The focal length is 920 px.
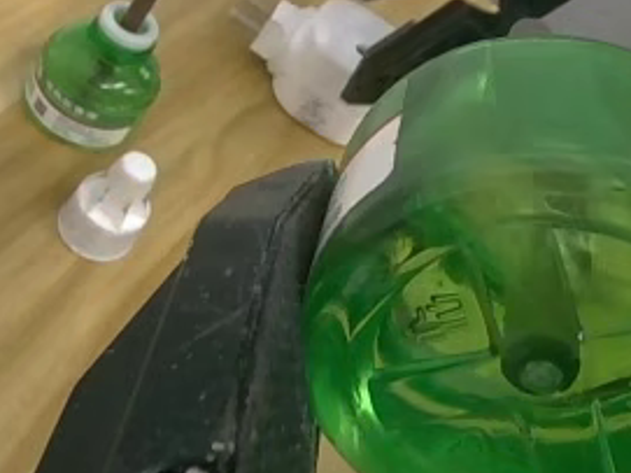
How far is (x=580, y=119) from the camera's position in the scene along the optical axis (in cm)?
7.7

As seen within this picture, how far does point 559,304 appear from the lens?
0.075 meters

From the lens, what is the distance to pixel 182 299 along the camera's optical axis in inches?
2.92

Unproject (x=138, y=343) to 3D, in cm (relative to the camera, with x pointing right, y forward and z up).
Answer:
(-1.3, 7.1, -0.7)

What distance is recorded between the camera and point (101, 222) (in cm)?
32.9

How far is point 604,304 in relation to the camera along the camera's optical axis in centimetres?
7.5

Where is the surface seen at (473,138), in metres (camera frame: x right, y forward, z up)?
(0.013, 0.077, 0.008)

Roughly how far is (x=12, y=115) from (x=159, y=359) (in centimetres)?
30.6

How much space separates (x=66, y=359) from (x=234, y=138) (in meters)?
0.127

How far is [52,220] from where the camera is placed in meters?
0.337

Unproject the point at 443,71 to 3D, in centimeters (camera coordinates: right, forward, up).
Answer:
(1.3, 9.2, 1.7)

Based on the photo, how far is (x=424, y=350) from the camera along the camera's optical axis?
81 mm

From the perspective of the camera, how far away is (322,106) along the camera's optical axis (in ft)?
1.378

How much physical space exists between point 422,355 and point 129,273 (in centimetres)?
26.5

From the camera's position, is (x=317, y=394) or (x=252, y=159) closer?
(x=317, y=394)

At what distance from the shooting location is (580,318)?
0.076 m

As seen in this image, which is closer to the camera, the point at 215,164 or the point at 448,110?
the point at 448,110
